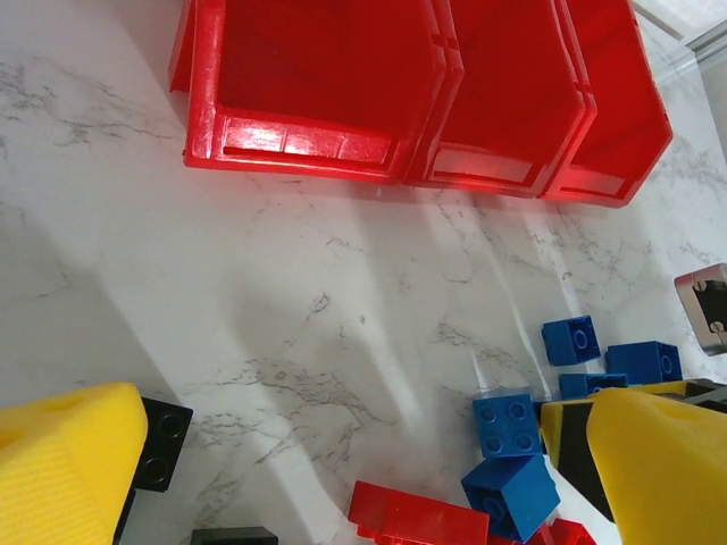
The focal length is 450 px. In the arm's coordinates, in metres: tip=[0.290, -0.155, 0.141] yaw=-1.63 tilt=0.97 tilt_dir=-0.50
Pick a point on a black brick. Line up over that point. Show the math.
Black brick: at (160, 446)
Spot straight below the gripper: (214, 411)
Error right in the image ≈ -0.023 m
Error up in the image ≈ -0.013 m
Image right, in the arm's axes = (cos(yaw), sin(yaw)) = (cos(-1.63), sin(-1.63)) = (-0.059, -0.998)
Image up, in the arm's axes = (-sin(yaw), cos(yaw)) = (0.998, -0.059)
Move = error right × image right + error up × image up = -0.023 × (-0.059, -0.998) + (-0.013) × (0.998, -0.059) = (-0.012, 0.024) m
New position = tip + move = (0.290, -0.155) + (-0.012, 0.024) = (0.278, -0.131) m
Distance to move = √((-0.012)² + 0.024²) = 0.027 m
Lined up before moving (within 0.02 m)? 0.027 ≥ 0.02, so no
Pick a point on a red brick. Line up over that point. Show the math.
Red brick: at (419, 517)
Spot straight below the gripper: (214, 411)
Error right in the image ≈ 0.092 m
Error up in the image ≈ -0.045 m
Image right, in the arm's axes = (cos(yaw), sin(yaw)) = (cos(-1.63), sin(-1.63)) = (-0.059, -0.998)
Image up, in the arm's axes = (-sin(yaw), cos(yaw)) = (0.998, -0.059)
Move = error right × image right + error up × image up = 0.092 × (-0.059, -0.998) + (-0.045) × (0.998, -0.059) = (-0.050, -0.089) m
New position = tip + move = (0.290, -0.155) + (-0.050, -0.089) = (0.240, -0.244) m
Distance to move = √((-0.050)² + (-0.089)²) = 0.102 m
Lined up before moving (within 0.02 m)? 0.102 ≥ 0.02, so no
